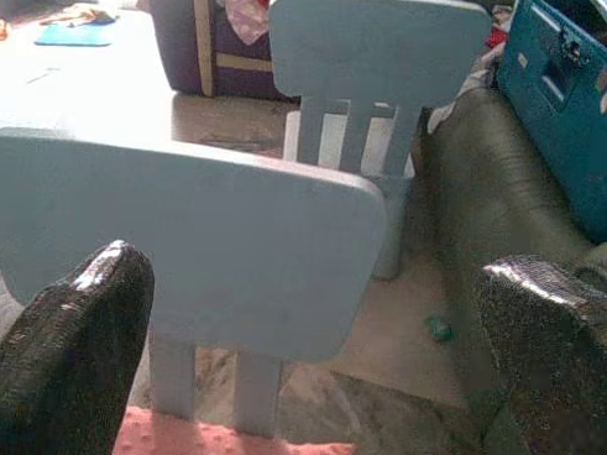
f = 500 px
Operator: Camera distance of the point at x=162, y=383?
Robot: Estimated at 52.7 cm.
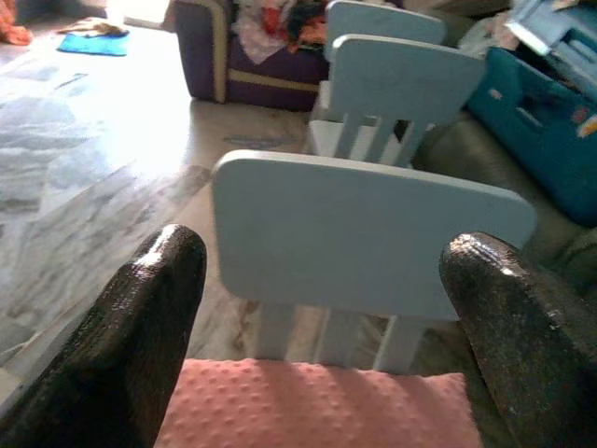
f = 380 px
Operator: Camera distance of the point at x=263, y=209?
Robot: Estimated at 41.4 cm.
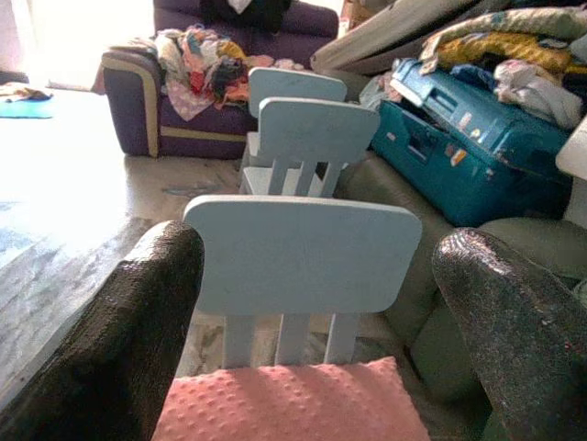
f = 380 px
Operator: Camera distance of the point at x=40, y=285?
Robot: Estimated at 114.4 cm.
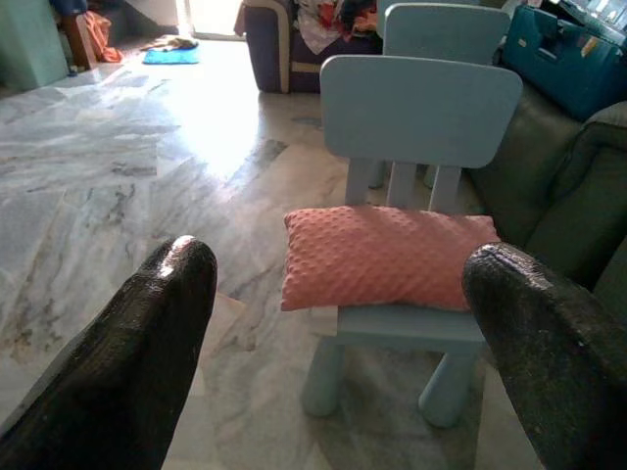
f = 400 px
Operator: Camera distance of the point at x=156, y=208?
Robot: Estimated at 139.1 cm.
